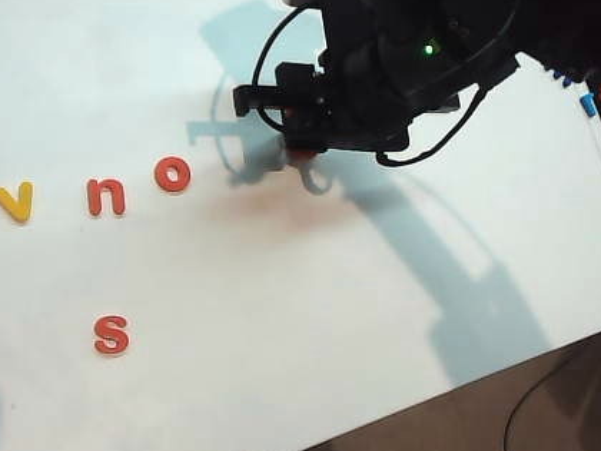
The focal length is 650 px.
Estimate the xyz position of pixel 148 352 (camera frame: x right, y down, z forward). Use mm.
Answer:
(-98, 82, 421)

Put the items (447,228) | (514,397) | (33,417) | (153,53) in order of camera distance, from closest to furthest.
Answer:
(33,417) → (153,53) → (447,228) → (514,397)

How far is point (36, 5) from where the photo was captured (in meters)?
0.453

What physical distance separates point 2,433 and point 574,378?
141.3cm

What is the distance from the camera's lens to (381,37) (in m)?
0.359

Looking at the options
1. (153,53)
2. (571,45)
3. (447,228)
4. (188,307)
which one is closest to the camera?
(571,45)

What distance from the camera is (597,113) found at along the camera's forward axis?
669 mm

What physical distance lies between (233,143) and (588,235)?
0.359 m

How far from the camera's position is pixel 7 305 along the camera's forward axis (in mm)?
396

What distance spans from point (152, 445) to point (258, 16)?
1.095 feet

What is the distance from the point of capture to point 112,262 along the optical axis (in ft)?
1.402

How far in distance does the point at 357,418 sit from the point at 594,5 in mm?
321

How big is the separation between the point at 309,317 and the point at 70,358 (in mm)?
164

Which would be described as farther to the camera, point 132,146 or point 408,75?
point 132,146

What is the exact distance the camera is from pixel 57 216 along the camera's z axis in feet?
1.381

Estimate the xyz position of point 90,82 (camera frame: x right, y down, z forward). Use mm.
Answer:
(-145, -99, 454)

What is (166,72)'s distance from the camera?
1.575ft

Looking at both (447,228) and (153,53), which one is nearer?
(153,53)

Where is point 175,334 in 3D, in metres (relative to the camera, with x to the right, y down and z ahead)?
(-0.082, 0.072, 0.431)

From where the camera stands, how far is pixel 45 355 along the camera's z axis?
397 millimetres

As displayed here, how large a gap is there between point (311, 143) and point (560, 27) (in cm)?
20.1

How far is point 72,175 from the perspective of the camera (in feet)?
1.418
